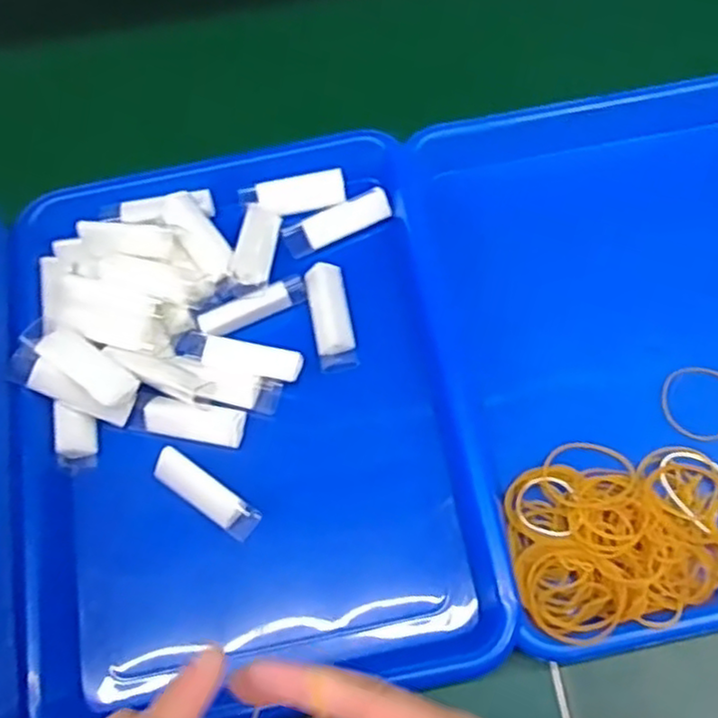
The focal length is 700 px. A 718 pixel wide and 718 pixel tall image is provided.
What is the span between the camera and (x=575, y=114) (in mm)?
442

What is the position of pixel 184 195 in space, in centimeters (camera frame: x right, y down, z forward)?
(-10.5, -9.9, 45.7)

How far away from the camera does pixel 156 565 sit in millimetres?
388

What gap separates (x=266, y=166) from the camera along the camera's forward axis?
1.537 ft

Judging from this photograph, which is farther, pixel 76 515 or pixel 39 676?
pixel 76 515

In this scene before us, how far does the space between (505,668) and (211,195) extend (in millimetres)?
338

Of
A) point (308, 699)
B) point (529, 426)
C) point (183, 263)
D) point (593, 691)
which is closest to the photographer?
point (308, 699)

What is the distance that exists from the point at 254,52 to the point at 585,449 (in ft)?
2.02

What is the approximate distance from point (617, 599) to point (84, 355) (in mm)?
319

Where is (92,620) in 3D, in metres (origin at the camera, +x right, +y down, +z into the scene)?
(-0.142, 0.141, 0.379)

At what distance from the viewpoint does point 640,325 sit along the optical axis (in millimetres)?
411

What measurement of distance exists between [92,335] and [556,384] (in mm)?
269

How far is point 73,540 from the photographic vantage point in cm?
39.7

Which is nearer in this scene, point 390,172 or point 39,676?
point 39,676

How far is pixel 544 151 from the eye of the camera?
436mm

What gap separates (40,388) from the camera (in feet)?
1.37

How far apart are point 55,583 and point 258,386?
0.15m

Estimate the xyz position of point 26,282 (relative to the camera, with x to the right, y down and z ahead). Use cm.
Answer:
(-19.8, -4.4, 44.9)

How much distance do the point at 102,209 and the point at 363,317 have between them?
18.1cm

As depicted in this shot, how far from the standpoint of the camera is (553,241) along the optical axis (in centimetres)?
42.6

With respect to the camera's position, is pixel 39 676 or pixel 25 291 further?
pixel 25 291

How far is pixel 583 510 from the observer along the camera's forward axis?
1.187ft

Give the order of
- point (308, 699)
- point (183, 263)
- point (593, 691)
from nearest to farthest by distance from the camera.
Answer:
point (308, 699) < point (593, 691) < point (183, 263)
